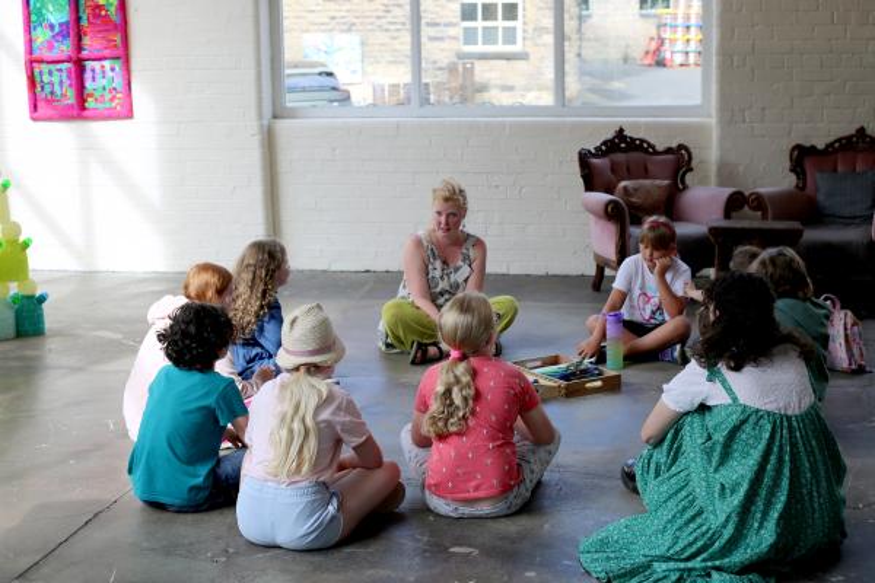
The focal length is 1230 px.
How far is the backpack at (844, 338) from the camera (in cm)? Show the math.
Edges: (836, 297), (844, 372)
Actual span ≈ 37.0 cm
Span in pixels = √((844 − 836)² + (372 − 297)²) = 75 px
Distance = focal length × actual span ÷ span in pixels = 1230 × 37.0 ÷ 75 = 606.8 cm
